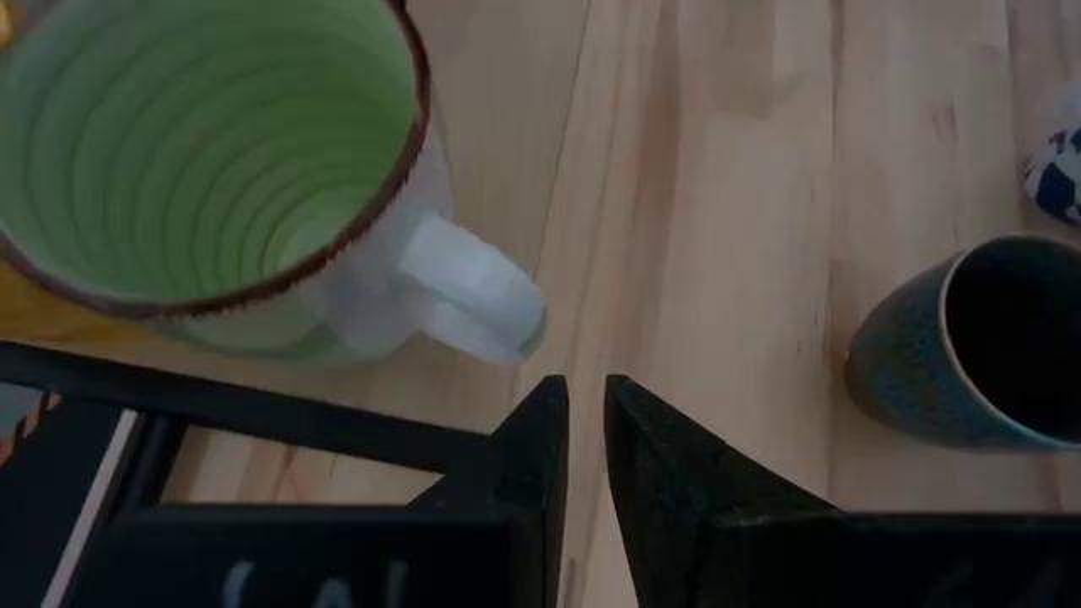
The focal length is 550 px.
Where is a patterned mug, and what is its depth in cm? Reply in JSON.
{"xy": [997, 374], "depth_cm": 30.6}
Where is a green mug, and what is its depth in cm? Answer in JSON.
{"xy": [227, 200], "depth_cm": 14.1}
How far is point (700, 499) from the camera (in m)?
0.06
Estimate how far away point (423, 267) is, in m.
0.12
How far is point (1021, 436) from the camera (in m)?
0.23
